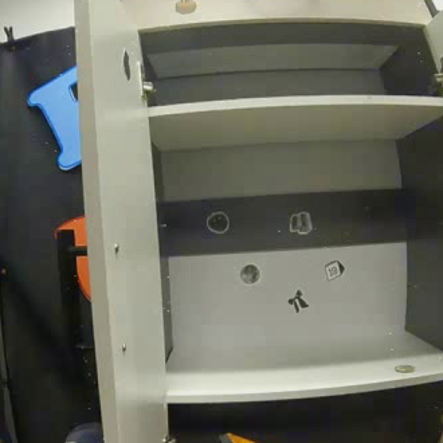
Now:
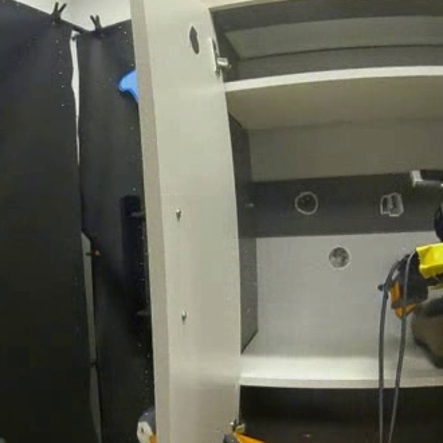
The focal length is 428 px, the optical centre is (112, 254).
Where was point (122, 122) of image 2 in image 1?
[30, 139]
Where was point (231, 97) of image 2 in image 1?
[156, 120]
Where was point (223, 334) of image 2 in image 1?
[152, 357]
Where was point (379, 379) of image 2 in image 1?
[298, 389]
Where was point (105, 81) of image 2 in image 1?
[14, 96]
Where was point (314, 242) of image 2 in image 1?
[226, 260]
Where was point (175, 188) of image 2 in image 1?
[113, 219]
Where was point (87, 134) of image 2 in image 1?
out of view
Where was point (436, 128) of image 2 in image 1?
[347, 150]
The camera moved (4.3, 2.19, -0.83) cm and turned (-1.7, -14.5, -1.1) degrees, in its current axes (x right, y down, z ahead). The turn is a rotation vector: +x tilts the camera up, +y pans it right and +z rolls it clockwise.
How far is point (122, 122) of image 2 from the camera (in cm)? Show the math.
In image 1: (30, 139)
Lens distortion: too large to triangulate
Estimated depth ~ 133.5 cm
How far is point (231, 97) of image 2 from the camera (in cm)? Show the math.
In image 1: (156, 120)
Lens distortion: too large to triangulate
Estimated depth ~ 61.1 cm
